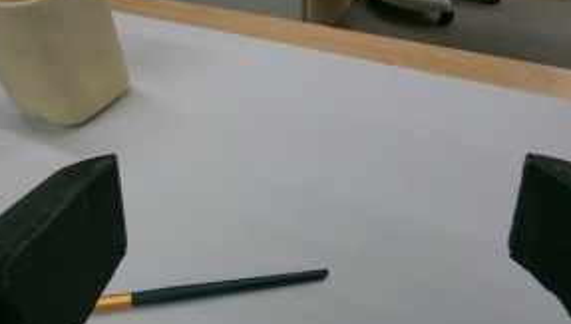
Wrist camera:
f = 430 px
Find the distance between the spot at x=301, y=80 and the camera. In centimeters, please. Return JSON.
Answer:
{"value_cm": 39.7}
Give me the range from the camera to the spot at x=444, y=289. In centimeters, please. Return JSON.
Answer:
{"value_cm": 23.7}
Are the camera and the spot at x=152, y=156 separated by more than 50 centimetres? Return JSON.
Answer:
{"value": false}
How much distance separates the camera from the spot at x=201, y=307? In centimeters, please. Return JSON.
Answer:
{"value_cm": 23.3}
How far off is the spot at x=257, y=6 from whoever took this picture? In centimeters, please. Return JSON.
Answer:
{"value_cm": 158.1}
